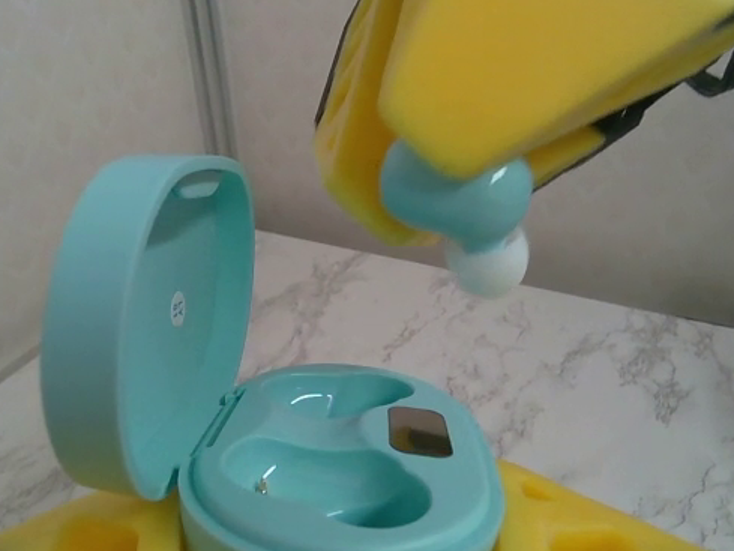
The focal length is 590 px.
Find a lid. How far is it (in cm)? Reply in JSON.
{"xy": [150, 289], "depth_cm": 7.8}
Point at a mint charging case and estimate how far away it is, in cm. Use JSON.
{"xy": [341, 491], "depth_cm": 7.3}
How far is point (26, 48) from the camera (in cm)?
56.5
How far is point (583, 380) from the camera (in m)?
0.565
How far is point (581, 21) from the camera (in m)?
0.064
